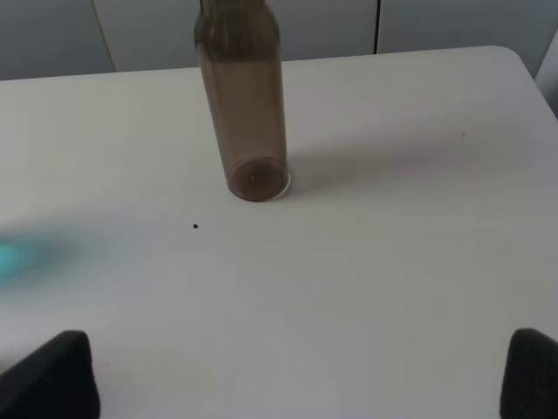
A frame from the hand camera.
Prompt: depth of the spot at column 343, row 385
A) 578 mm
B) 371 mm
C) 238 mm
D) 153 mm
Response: B

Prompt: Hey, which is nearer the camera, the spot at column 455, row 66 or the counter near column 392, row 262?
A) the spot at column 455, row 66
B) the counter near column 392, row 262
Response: B

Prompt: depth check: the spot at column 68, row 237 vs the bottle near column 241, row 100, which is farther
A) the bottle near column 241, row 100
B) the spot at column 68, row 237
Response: B

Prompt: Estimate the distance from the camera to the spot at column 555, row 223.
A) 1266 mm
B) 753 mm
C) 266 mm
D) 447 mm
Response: D

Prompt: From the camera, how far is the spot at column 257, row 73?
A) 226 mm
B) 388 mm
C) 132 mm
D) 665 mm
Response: B

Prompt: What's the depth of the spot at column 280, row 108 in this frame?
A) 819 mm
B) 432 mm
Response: B

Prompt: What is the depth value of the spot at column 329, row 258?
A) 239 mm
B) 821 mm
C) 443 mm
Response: C

